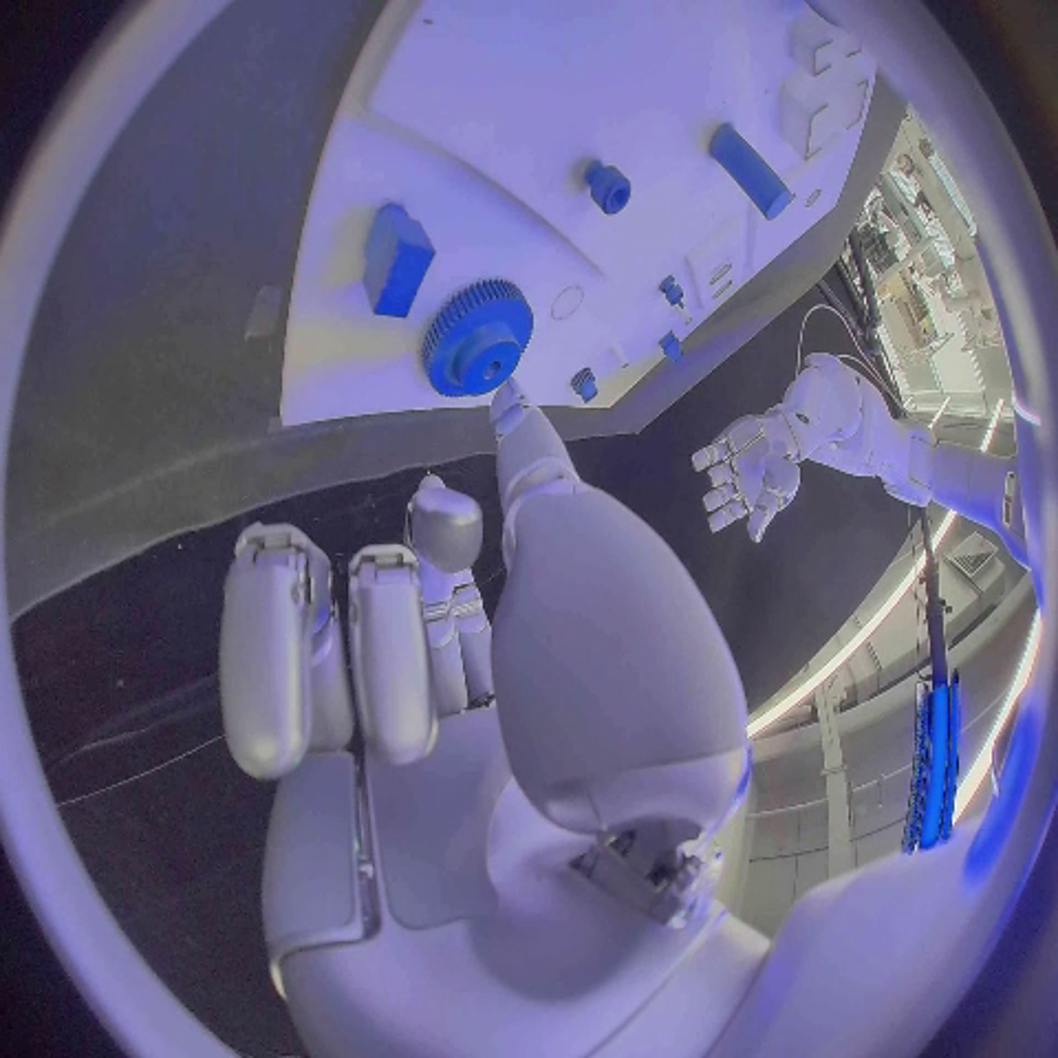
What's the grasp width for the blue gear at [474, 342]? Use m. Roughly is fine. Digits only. 0.06
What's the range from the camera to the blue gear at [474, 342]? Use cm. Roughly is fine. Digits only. 13
